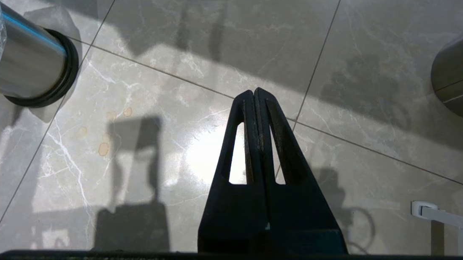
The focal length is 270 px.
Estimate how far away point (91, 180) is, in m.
0.665
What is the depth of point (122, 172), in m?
0.663
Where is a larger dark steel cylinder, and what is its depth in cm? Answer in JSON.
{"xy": [39, 65], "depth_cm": 62.3}
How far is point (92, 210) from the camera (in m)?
0.651
